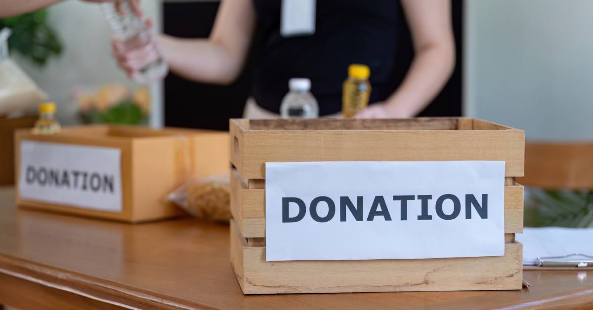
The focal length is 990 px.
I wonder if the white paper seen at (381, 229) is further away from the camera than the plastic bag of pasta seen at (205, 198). no
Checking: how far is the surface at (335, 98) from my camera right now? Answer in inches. about 93.0 in
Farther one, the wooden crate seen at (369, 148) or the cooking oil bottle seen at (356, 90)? the cooking oil bottle
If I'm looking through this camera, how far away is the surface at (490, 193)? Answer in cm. about 116.6 cm
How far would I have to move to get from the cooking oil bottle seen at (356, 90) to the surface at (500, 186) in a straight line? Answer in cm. about 62.4 cm
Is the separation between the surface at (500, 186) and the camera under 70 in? yes
